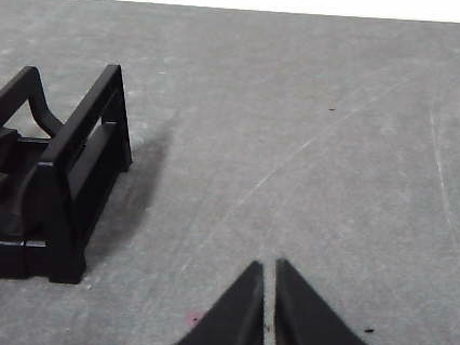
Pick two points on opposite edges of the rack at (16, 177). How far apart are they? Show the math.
Actual size ≈ 12.9 cm
Edge pixels: (19, 277), (23, 67)
Size in pixels = √((23 − 19)² + (277 − 67)²) = 210 px
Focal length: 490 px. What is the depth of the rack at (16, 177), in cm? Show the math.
Depth = focal length × actual size ÷ size in pixels = 490 × 12.9 ÷ 210 = 30.1 cm
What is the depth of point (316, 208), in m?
0.333
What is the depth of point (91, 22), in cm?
60.5
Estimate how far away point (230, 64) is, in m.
0.527
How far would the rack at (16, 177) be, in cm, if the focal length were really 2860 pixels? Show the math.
Depth = focal length × actual size ÷ size in pixels = 2860 × 12.9 ÷ 210 = 175.7 cm
